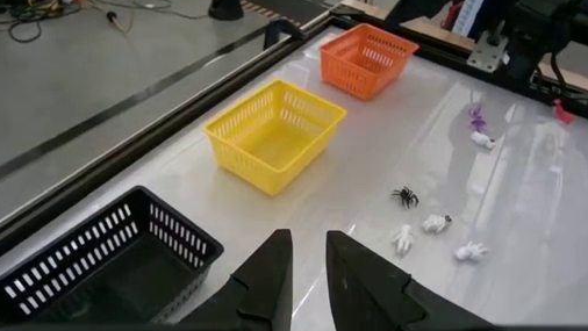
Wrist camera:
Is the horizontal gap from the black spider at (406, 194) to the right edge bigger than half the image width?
No
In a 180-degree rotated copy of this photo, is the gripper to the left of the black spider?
No
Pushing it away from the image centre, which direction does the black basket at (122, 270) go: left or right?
Left
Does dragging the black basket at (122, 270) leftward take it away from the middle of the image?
Yes
